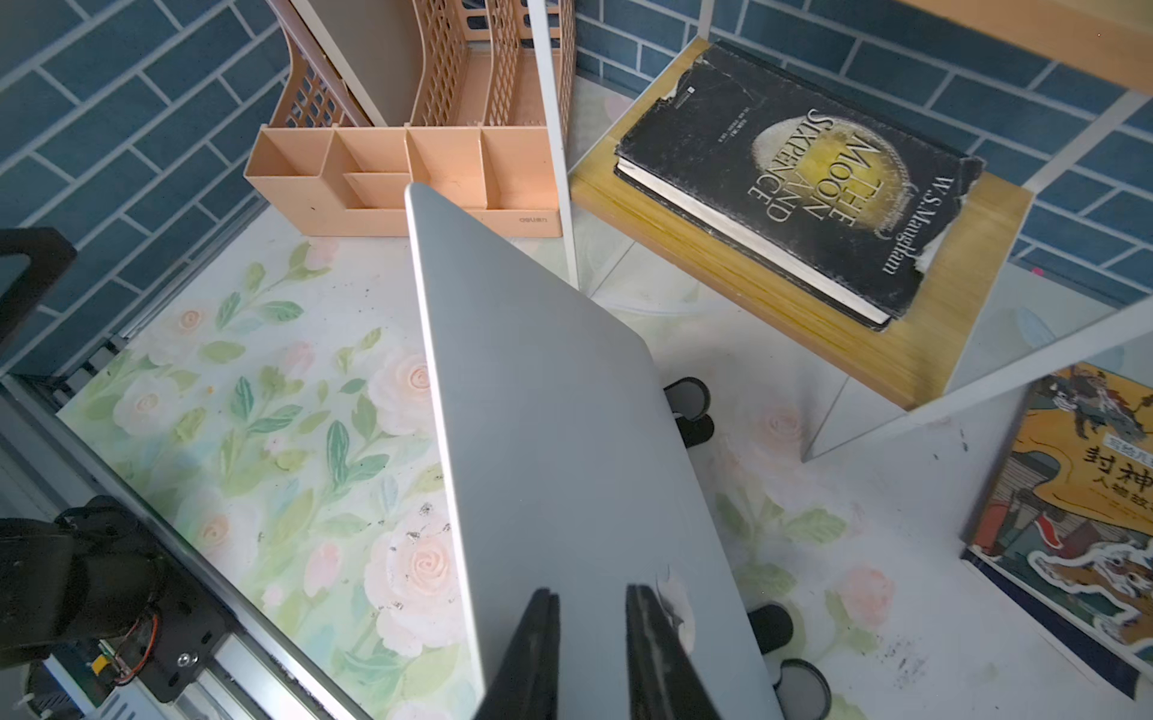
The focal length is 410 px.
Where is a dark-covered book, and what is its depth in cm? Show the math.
Position in the image: (806, 181)
Endpoints: (657, 101), (929, 245)
Size in pixels = √((929 − 657)² + (245 − 101)²) = 308 px
True size ≈ 20.9 cm
Distance from the camera = focal length × true size / size in pixels = 410 × 20.9 / 308 = 27.8 cm
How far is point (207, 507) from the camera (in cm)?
40.5
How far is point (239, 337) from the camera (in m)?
0.47
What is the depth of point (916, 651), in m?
0.35
